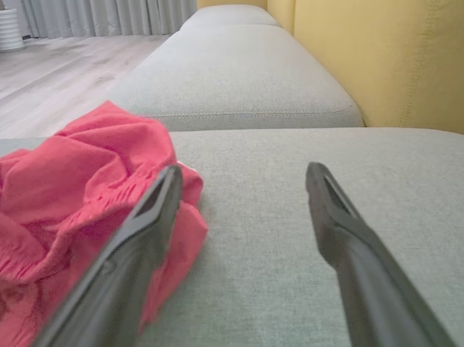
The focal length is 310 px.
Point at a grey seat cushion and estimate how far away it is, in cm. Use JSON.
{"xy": [229, 77], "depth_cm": 68.2}
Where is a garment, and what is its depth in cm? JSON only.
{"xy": [19, 225], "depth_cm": 16.4}
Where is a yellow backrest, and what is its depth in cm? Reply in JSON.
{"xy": [448, 2], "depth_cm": 45.9}
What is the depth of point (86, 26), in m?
3.431
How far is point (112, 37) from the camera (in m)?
3.387
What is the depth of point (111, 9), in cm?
335.3
